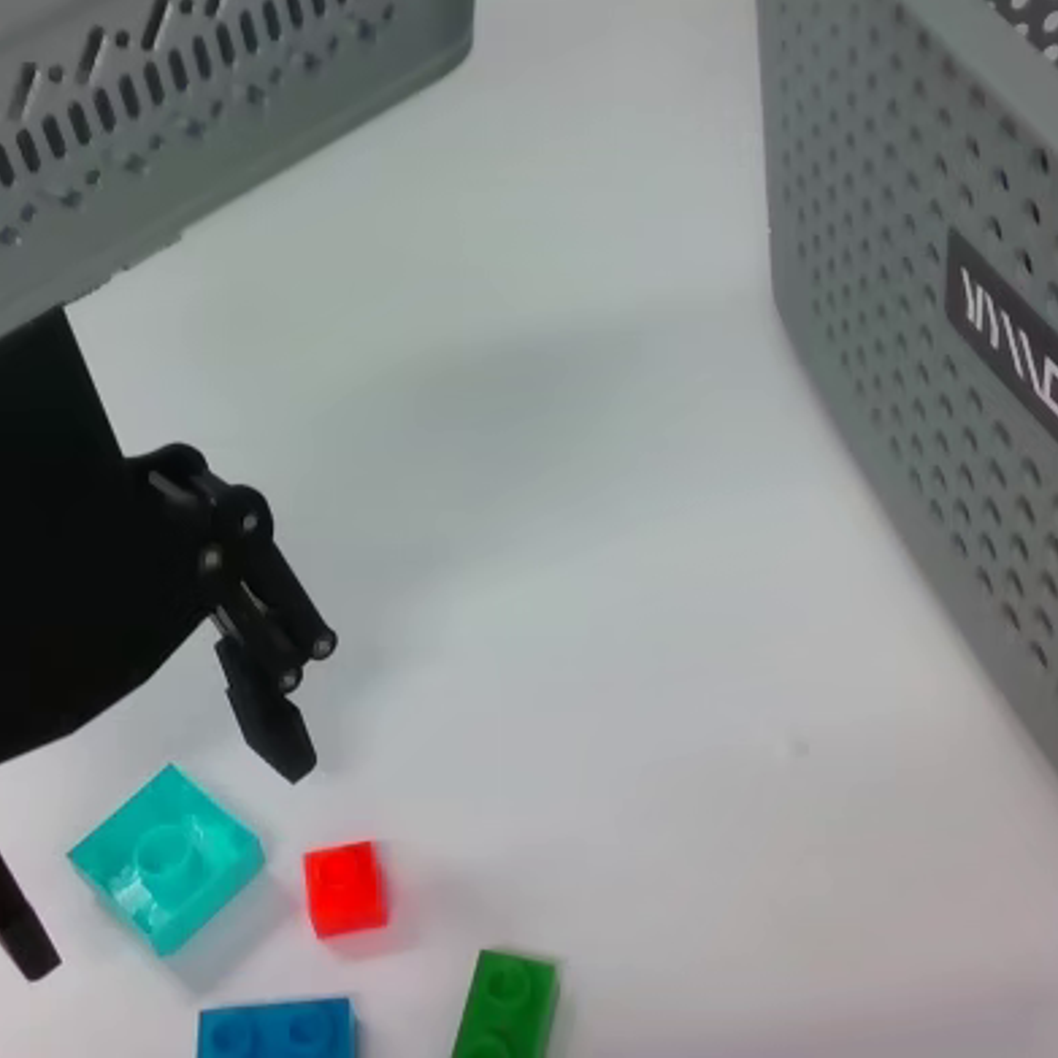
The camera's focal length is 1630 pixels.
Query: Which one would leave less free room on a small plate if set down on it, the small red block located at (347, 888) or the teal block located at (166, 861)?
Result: the teal block
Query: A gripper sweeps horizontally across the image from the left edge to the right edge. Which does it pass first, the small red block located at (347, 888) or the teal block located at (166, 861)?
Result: the teal block
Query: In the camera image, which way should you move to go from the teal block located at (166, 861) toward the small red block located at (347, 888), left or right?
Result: right
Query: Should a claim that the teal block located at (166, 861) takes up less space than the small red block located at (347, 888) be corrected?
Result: yes
